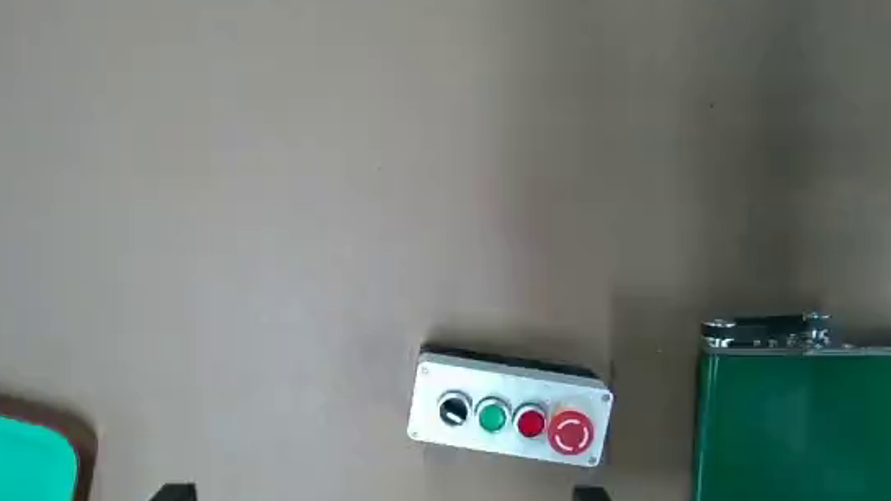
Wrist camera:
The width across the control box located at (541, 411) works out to 3.2 in.
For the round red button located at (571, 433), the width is 1.5 in.
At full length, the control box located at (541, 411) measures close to 6.7 in.
